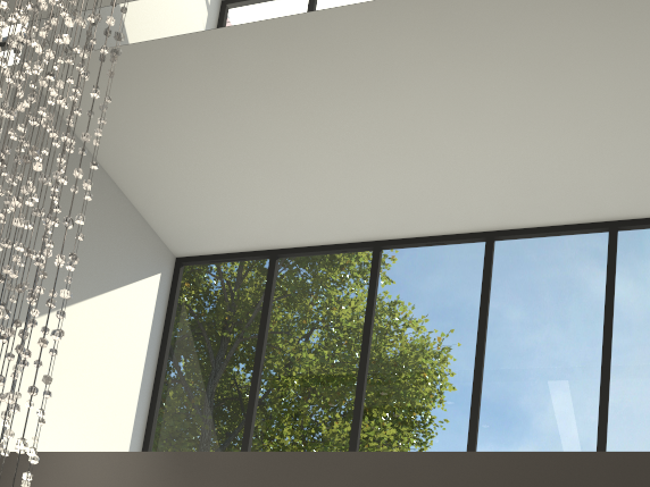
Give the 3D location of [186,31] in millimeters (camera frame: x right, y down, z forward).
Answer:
(-825, -1198, 6367)

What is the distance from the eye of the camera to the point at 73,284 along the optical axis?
7038 millimetres

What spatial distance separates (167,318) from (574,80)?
12.0ft

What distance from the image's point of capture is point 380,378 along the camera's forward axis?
7.40 meters

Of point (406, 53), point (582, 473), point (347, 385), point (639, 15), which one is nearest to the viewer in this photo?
point (582, 473)

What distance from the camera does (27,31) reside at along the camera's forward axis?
4.16m

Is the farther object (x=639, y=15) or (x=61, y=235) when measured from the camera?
(x=61, y=235)

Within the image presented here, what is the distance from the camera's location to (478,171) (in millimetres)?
7177

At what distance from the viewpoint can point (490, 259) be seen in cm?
762

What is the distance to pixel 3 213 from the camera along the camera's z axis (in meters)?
4.24

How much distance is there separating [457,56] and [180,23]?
5.33 ft

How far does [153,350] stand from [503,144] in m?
3.13

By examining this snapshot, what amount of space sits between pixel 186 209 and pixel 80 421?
1936 mm

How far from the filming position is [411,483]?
4.41 meters

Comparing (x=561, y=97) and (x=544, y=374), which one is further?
(x=544, y=374)

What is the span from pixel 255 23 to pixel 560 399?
3.12 metres

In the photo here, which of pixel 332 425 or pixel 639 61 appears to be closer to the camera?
pixel 639 61

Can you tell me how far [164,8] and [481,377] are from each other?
3.16 m

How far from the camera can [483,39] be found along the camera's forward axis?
243 inches

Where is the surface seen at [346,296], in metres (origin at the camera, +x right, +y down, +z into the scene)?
(0.17, 0.41, 7.87)

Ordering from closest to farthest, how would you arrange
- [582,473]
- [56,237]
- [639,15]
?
[582,473], [639,15], [56,237]

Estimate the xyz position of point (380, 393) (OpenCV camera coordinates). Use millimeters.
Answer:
(417, 1079, 7327)

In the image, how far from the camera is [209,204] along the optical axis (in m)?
7.87
